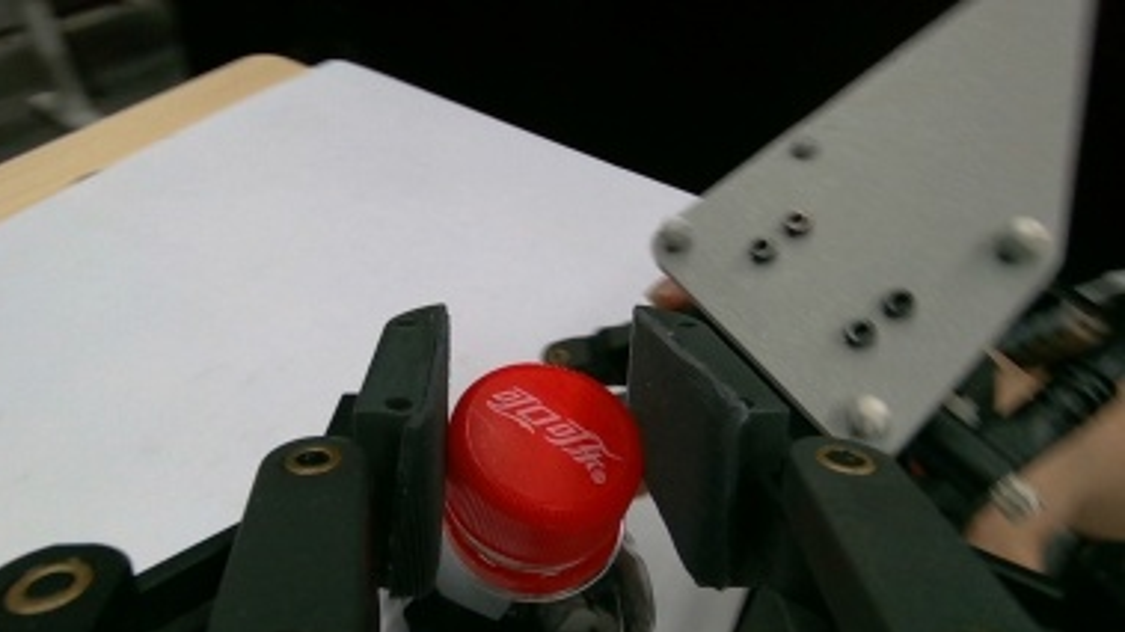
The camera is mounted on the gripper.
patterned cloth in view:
no
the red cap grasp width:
25 mm
